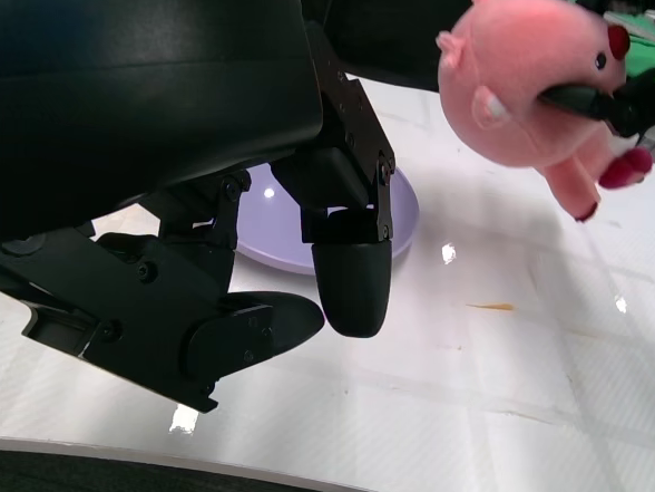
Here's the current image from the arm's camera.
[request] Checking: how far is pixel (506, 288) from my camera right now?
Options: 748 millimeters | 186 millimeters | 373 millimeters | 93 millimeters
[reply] 373 millimeters
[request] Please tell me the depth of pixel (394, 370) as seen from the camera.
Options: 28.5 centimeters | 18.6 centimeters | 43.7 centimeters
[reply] 28.5 centimeters
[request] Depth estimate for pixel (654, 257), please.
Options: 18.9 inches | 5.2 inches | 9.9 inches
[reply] 18.9 inches
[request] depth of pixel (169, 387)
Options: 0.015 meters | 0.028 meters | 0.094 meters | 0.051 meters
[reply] 0.094 meters
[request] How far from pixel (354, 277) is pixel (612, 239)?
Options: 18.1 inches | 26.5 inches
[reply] 18.1 inches
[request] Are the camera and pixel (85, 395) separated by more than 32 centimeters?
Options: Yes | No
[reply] No
